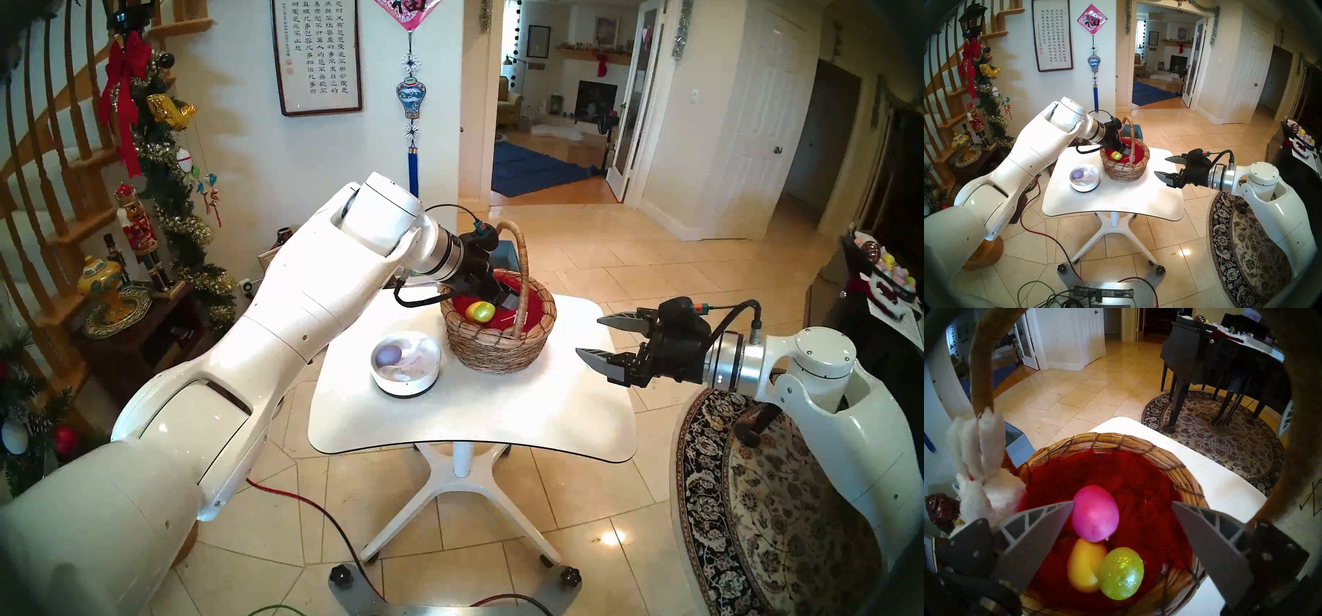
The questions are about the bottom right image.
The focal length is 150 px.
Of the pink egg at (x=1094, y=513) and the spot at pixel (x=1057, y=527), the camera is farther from the pink egg at (x=1094, y=513).
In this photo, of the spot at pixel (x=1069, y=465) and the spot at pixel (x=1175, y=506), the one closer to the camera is the spot at pixel (x=1175, y=506).
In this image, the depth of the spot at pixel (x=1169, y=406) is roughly 180 centimetres.
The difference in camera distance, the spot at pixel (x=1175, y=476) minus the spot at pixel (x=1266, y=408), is -173 centimetres.
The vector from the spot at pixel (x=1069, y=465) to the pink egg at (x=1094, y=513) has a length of 8 centimetres.
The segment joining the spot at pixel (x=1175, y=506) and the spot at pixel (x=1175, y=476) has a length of 8 centimetres.
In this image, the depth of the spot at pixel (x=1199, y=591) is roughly 19 centimetres.
